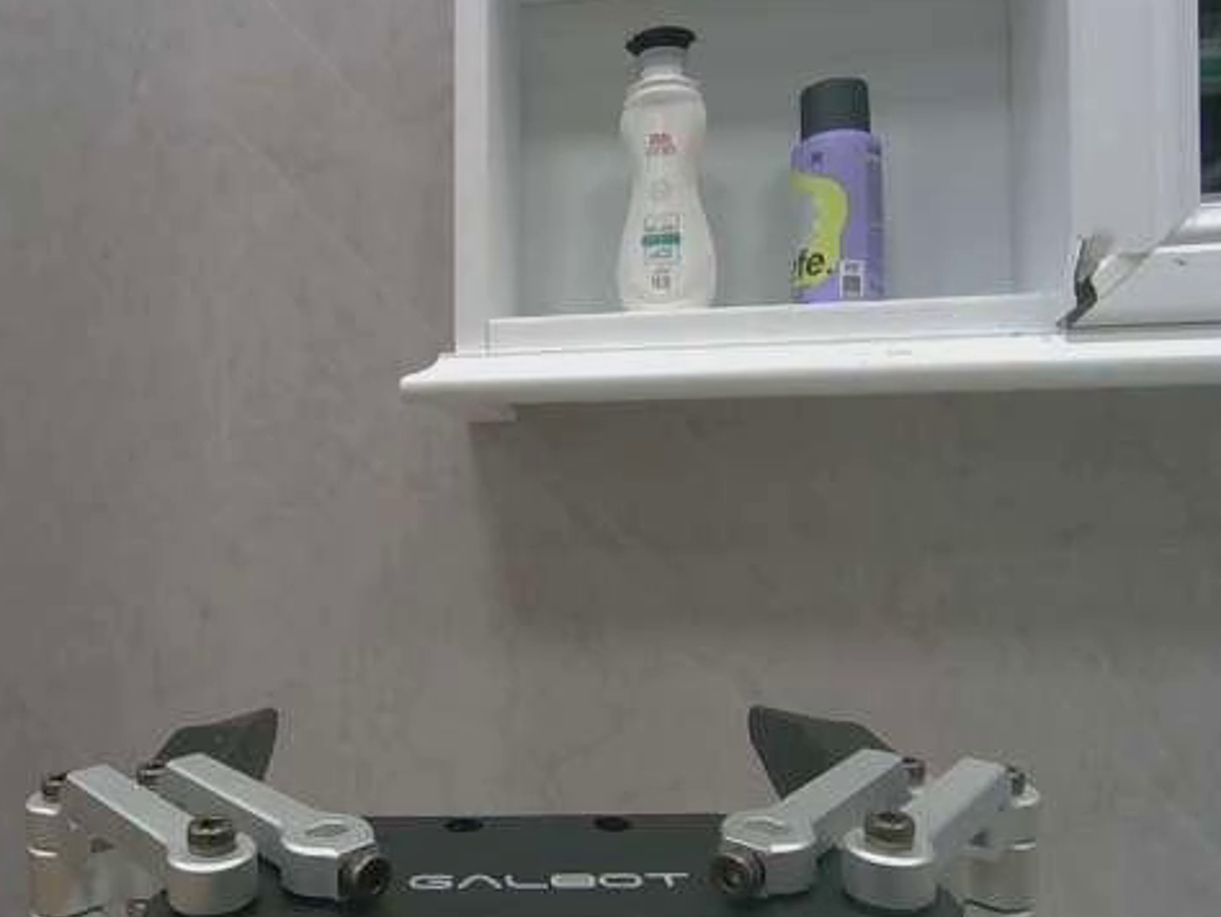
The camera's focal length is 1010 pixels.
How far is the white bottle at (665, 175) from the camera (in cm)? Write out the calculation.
Physical size ~ 14.1 cm
Edge pixels: (665, 27), (665, 307)
Size in the image = 307 - 27 = 280 px
Distance from the camera = focal length * physical size / size in the image = 1010 * 14.1 / 280 = 50.9 cm
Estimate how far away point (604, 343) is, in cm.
48.8
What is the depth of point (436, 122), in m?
0.61
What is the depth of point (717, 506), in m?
0.56
